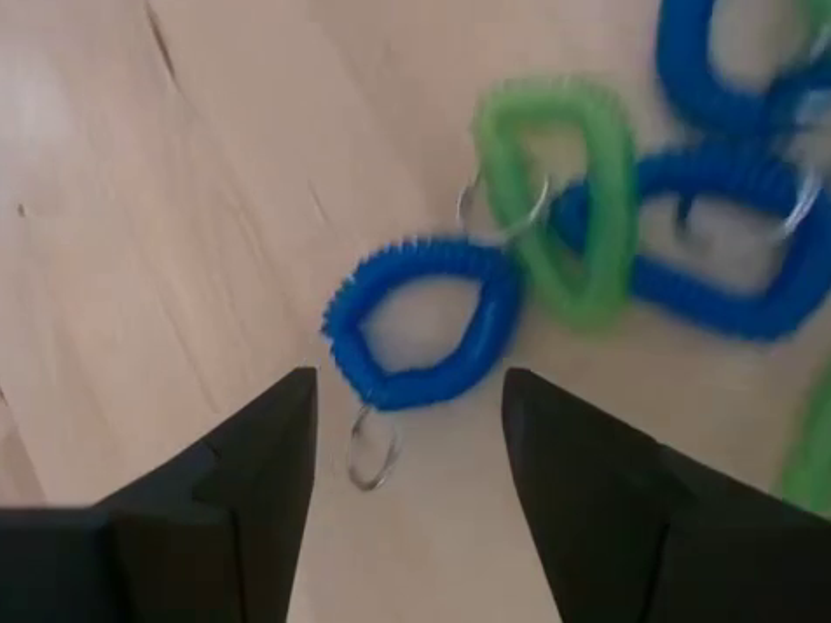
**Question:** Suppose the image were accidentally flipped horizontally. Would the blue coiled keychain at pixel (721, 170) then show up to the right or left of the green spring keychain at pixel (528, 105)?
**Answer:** left

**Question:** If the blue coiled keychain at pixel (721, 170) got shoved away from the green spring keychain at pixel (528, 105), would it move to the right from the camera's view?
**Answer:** yes

